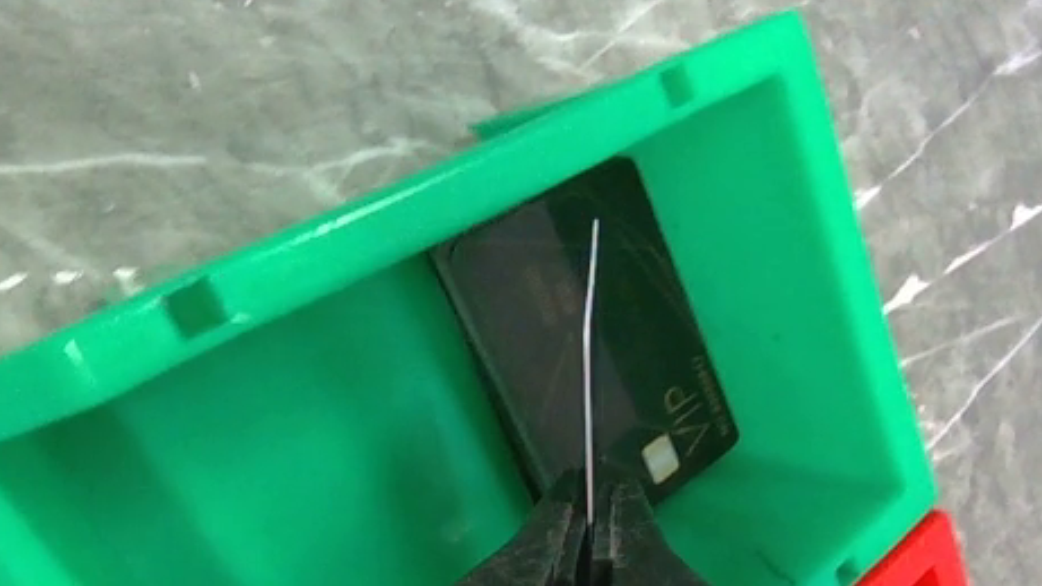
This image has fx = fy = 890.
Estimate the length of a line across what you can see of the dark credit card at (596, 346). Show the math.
Actual size ≈ 5.7 cm
Edges: (492, 393), (689, 305)
Size in the image = √((689 − 492)² + (393 − 305)²) = 216 px
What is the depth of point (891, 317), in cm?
31.7
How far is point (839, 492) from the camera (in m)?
0.22
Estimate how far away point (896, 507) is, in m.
0.21
